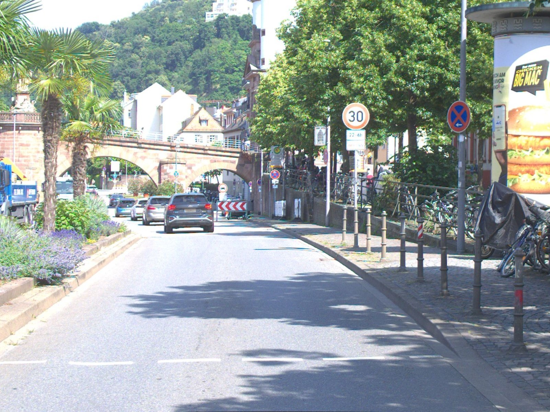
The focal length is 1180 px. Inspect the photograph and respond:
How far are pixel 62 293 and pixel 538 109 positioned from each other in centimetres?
945

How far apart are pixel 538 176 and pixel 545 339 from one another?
9.96m

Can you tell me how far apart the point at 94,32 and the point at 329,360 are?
1464 cm

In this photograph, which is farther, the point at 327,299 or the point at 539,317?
the point at 327,299

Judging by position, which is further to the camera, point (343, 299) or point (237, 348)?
point (343, 299)

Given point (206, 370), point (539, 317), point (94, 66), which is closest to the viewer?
point (206, 370)

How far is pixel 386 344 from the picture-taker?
11.1 metres

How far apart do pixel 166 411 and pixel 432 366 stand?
9.03ft

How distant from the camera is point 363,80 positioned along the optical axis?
3248 centimetres

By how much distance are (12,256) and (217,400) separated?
853 cm

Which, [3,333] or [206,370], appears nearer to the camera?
[206,370]

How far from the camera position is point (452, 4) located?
33770 mm

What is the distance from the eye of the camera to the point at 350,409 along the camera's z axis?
7.96 metres

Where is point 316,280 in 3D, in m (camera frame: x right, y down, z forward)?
(0.64, 1.15, 18.27)

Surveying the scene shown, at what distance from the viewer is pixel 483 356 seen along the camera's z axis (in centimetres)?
1031

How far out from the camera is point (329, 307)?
14343 mm

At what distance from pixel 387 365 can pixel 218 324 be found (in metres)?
3.39

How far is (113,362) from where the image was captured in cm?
1021

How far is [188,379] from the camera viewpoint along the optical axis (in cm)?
906

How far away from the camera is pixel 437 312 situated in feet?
41.8

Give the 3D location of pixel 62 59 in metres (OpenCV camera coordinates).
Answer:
(-4.19, -2.88, 23.21)

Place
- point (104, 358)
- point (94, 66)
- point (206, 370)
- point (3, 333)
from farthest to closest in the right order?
1. point (94, 66)
2. point (3, 333)
3. point (104, 358)
4. point (206, 370)

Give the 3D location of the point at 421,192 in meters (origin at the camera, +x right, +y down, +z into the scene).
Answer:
(4.28, -0.41, 34.36)
